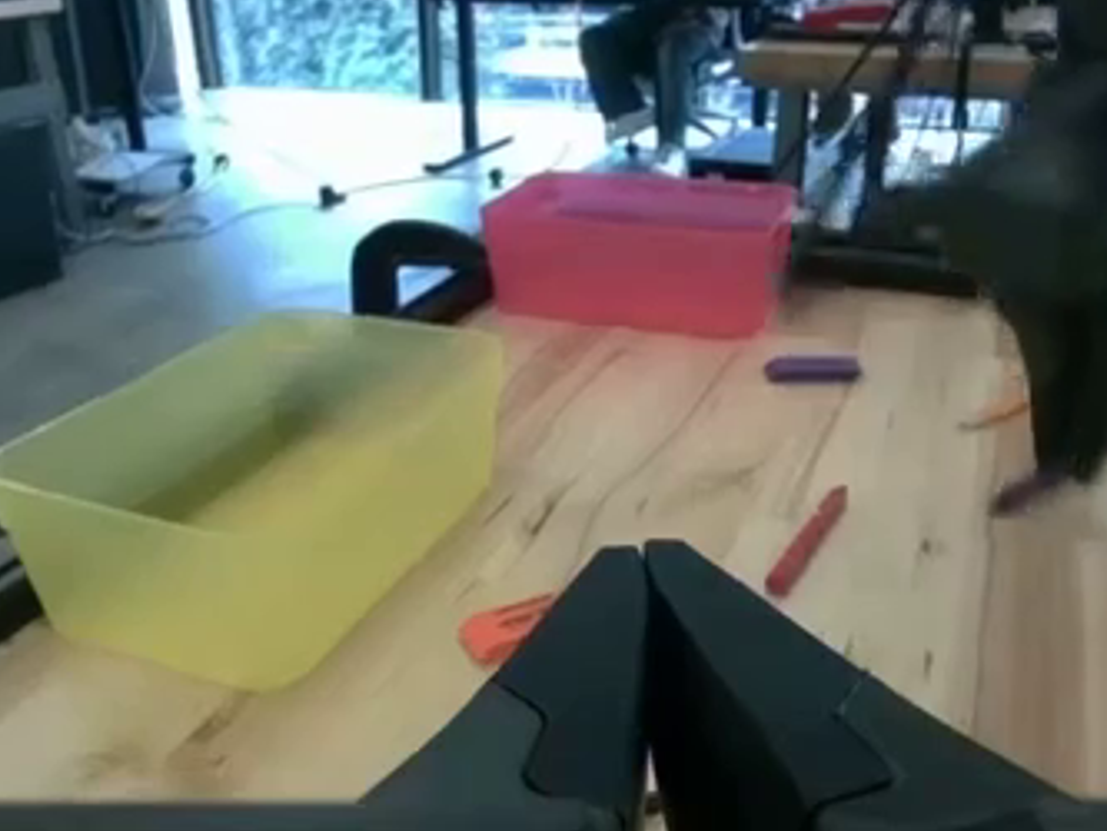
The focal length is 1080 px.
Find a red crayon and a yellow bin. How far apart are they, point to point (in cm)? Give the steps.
Red crayon: pixel (826, 520), depth ≈ 45.1 cm
Yellow bin: pixel (234, 496), depth ≈ 47.5 cm
Difference across the image ≈ 25.4 cm
Depth difference = 47.5 - 45.1 = 2.4 cm
Straight-line distance = √(difference across the image² + depth difference²) = √(25.4² + 2.4²) = 25.5 cm
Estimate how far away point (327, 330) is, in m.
0.499
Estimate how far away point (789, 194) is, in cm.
70.4
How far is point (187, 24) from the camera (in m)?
4.577
